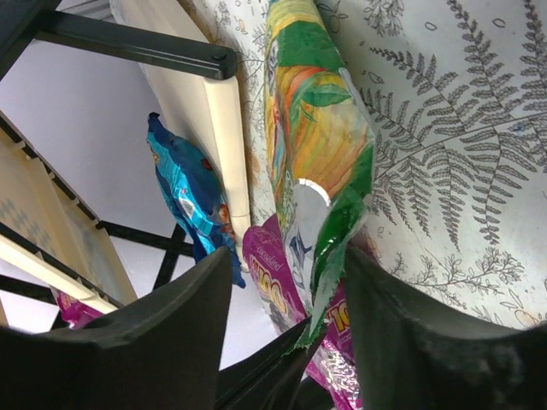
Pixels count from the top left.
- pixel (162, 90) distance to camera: 50.5 cm
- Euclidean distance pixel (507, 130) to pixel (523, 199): 2.7 cm
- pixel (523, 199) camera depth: 12.9 cm
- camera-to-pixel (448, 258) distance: 18.3 cm
